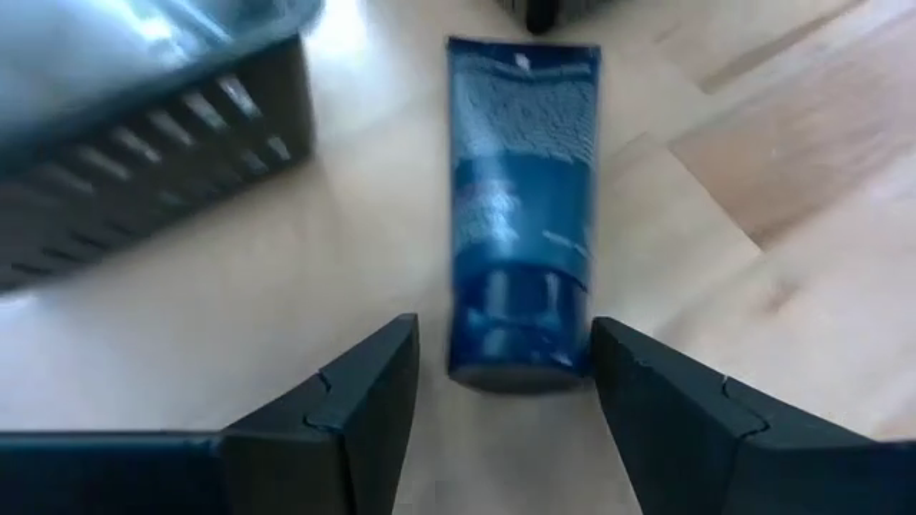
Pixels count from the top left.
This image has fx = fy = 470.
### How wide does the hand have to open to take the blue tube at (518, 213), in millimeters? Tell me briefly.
The span of the blue tube at (518, 213) from edge to edge is 30 millimeters.

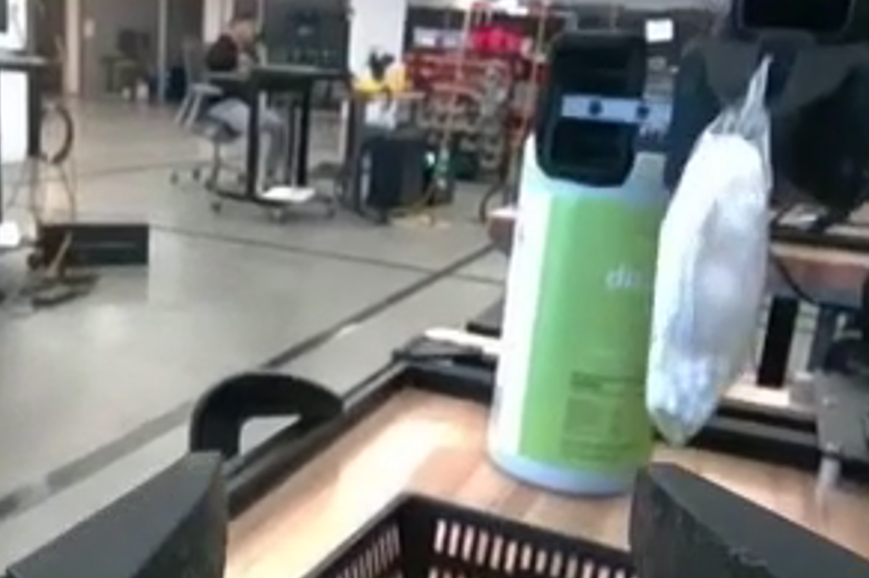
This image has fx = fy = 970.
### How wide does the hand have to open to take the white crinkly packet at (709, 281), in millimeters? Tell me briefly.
The span of the white crinkly packet at (709, 281) from edge to edge is 33 millimeters.

